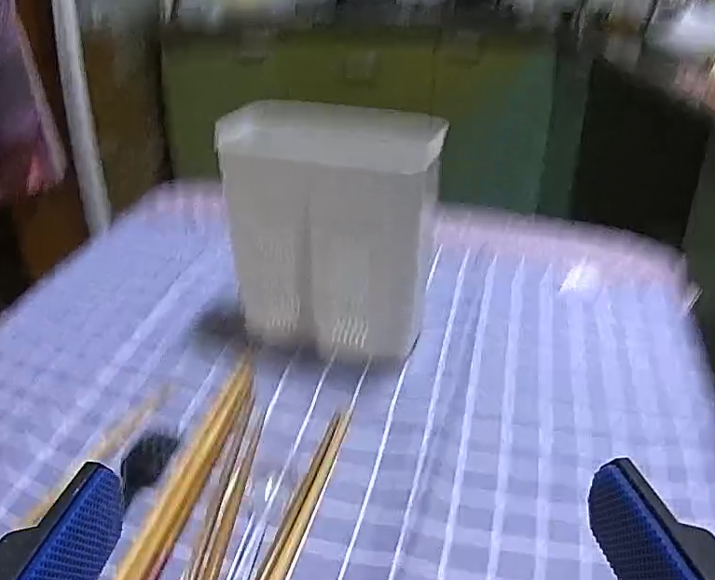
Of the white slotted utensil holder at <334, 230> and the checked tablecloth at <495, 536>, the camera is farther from the white slotted utensil holder.
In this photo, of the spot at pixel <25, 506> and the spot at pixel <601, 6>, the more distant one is the spot at pixel <601, 6>.
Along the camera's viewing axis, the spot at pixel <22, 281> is 156.1 centimeters out.
